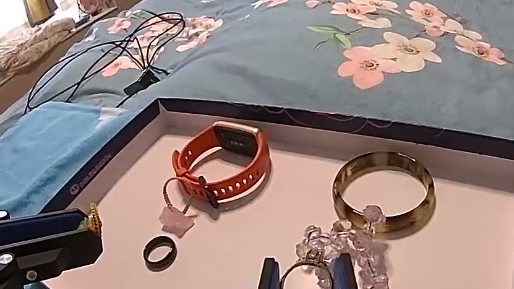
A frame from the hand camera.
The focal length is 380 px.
Operator: Dragging the tray at 461,273 to the left in the image: toward the centre or away from the centre?
(a) away from the centre
(b) toward the centre
Robot: b
Operator: To slide the tray at 461,273 to the horizontal centre of the photo, which way should it move, left or right?
(a) right
(b) left
Robot: b
